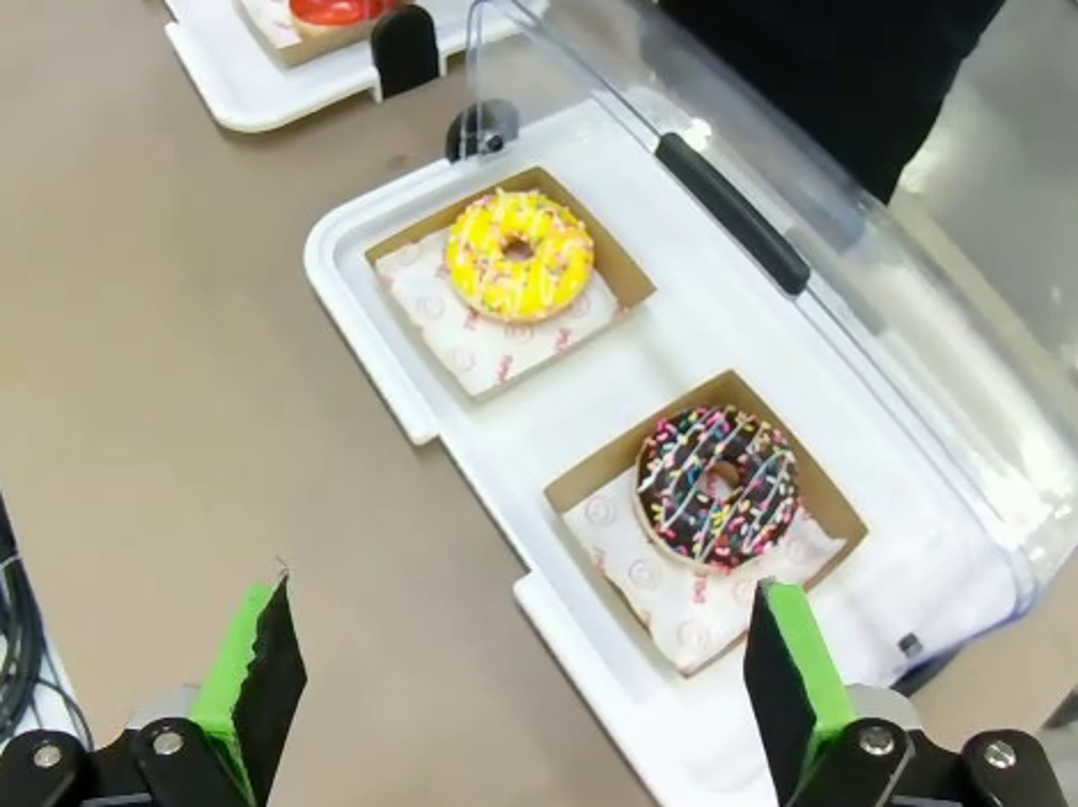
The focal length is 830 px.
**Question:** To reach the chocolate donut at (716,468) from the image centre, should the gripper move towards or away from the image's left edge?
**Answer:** Away from.

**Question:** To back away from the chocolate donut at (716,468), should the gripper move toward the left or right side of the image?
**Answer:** Left.

